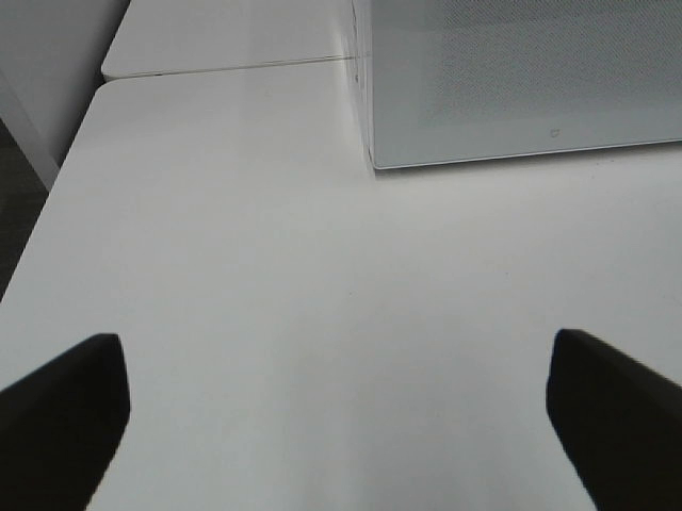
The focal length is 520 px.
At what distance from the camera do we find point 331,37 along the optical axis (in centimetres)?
71.1

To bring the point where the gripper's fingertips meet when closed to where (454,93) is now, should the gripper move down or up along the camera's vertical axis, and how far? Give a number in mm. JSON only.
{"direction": "up", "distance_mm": 150}

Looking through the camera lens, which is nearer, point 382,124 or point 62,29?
point 382,124

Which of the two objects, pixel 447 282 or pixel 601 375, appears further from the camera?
pixel 447 282

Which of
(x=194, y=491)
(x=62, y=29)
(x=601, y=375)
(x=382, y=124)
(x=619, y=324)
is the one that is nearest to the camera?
(x=601, y=375)

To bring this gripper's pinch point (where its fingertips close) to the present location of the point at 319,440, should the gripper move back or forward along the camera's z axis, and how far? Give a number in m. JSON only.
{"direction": "forward", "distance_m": 0.241}

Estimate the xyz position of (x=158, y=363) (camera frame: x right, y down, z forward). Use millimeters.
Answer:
(-141, 102, 412)

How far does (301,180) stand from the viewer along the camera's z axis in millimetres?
533

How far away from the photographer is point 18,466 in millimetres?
82

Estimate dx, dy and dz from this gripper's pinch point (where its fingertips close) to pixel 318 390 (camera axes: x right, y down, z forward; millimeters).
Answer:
(-15, 84, 265)

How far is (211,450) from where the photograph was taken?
0.364m

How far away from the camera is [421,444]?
1.163ft

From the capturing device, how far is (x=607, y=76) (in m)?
0.449

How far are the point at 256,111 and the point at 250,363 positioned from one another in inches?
12.75

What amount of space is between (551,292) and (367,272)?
149 millimetres

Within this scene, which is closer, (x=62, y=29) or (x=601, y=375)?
(x=601, y=375)

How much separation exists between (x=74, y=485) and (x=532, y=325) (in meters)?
0.365

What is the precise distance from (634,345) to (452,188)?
7.95 inches

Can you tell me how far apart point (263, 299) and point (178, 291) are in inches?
3.02

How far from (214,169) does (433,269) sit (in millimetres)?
257

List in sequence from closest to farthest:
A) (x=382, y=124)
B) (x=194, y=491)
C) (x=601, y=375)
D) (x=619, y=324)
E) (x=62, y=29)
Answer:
(x=601, y=375) < (x=194, y=491) < (x=619, y=324) < (x=382, y=124) < (x=62, y=29)

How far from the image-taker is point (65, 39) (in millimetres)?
636

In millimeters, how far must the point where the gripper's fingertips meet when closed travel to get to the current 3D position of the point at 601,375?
54

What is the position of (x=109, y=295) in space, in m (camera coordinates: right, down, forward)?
(-0.199, 0.055, 0.460)

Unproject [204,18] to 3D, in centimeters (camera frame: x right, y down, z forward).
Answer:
(-19.8, -31.3, 77.6)

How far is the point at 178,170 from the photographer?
560 mm

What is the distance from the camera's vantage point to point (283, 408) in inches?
14.93
